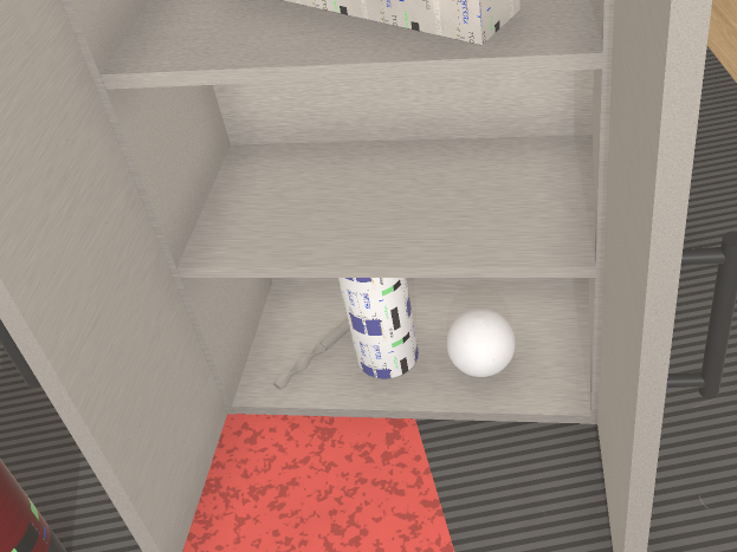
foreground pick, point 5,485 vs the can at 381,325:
Point 5,485
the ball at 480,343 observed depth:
28.8 inches
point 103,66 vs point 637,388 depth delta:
4.3 inches
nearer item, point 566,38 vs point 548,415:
Point 566,38
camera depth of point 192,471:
28.3 inches
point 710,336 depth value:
18.6 inches
